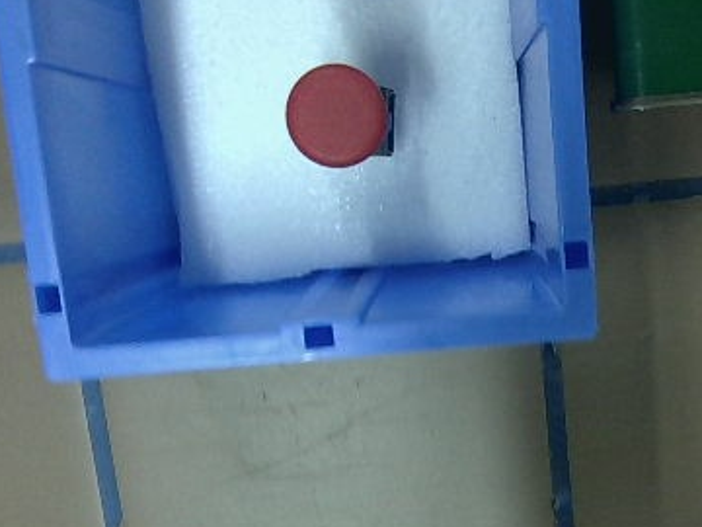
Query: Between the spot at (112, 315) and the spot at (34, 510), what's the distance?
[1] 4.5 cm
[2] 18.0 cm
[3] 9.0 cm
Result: 2
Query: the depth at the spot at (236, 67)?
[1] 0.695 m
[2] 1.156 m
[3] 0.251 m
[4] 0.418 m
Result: 4
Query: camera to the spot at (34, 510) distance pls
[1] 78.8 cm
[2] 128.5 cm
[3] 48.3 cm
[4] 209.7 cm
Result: 3
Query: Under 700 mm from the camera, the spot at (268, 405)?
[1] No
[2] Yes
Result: 2
